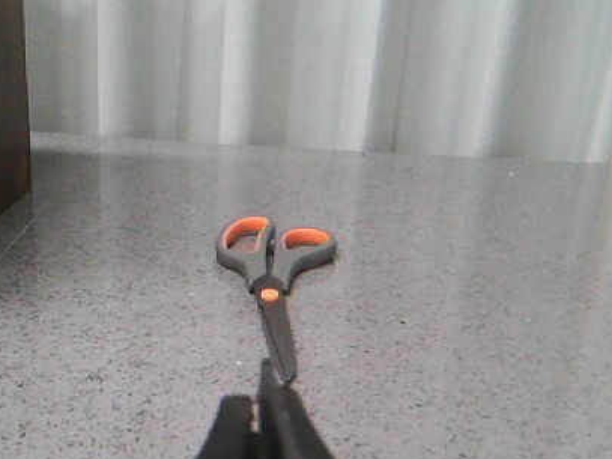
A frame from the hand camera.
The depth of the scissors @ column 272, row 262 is 46 centimetres.
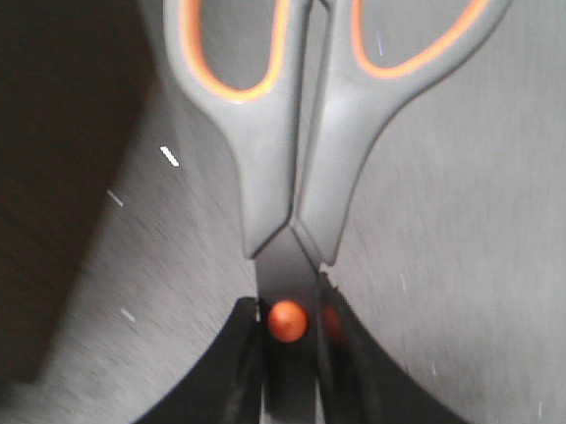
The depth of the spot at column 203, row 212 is 39 centimetres.
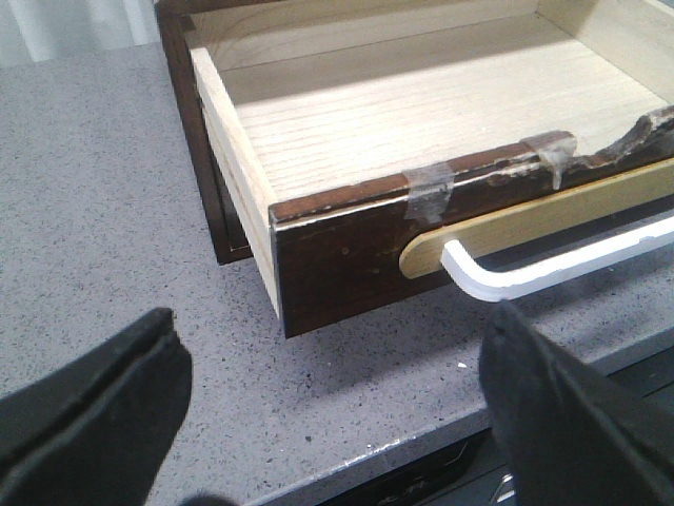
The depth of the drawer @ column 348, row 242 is 21 centimetres.
